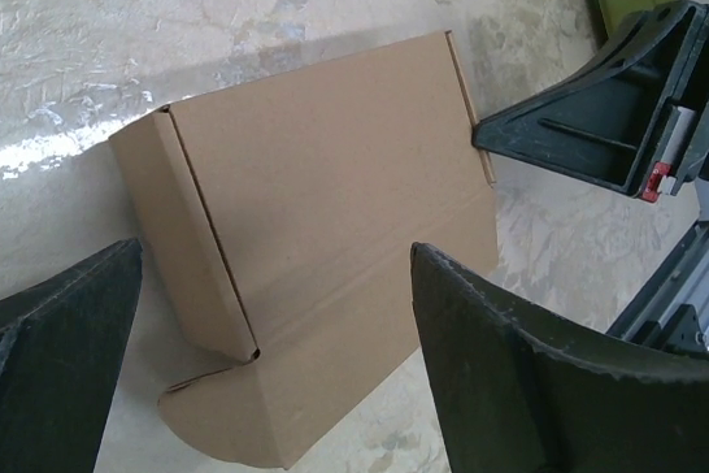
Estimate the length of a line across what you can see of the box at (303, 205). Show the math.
True size ≈ 13.5 cm
Opposite edges: (271, 78), (354, 404)
Apparent size = √((354 − 271)² + (404 − 78)²) = 336 px
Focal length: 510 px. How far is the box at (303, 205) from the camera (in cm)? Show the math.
Distance from the camera = focal length × true size ÷ apparent size = 510 × 13.5 ÷ 336 = 20.5 cm
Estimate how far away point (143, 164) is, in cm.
18.4
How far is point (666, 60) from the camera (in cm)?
25.1
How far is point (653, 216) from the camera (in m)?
0.538
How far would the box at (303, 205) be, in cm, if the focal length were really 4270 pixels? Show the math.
Distance from the camera = focal length × true size ÷ apparent size = 4270 × 13.5 ÷ 336 = 171.6 cm
